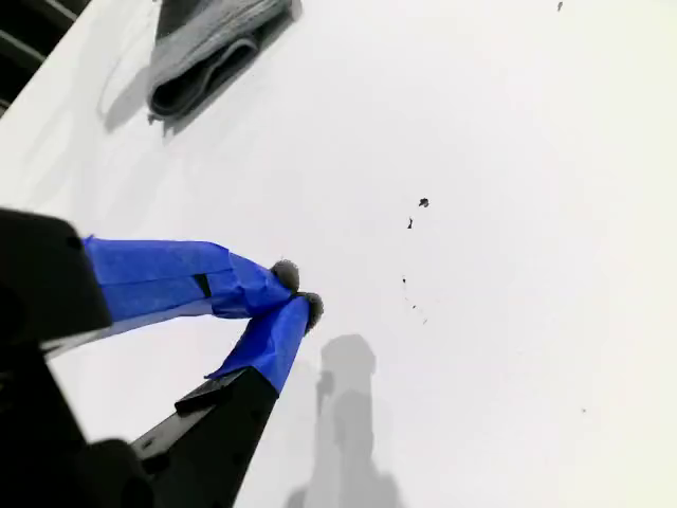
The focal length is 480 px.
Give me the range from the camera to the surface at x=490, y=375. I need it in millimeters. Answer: Approximately 133 millimeters.
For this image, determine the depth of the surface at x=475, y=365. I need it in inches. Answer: Roughly 5.4 inches.
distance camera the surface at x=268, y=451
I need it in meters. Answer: Maybe 0.172 meters.
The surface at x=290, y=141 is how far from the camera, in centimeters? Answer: I'd estimate 22.7 centimeters.
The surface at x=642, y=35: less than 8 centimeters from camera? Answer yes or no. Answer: no
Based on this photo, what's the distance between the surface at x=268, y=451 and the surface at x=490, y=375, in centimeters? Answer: Somewhere around 8.7 centimeters.
